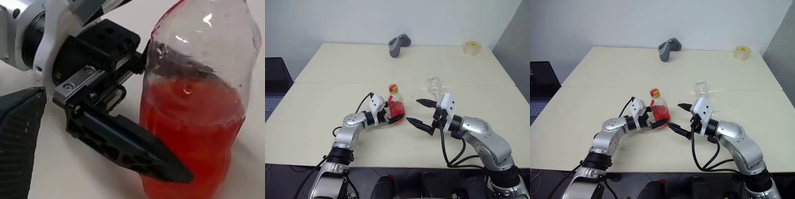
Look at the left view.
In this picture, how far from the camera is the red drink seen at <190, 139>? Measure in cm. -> 19.1
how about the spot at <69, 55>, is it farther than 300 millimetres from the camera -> No
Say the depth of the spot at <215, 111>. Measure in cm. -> 18.2
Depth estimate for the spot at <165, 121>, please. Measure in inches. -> 7.5
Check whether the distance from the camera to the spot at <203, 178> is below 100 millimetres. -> No
